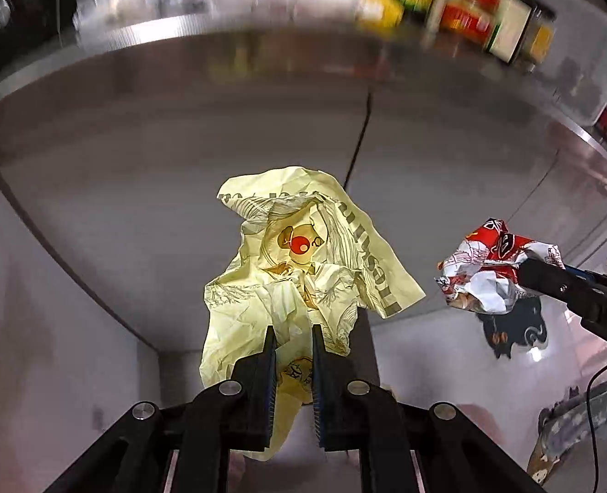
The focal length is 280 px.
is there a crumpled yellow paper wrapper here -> yep
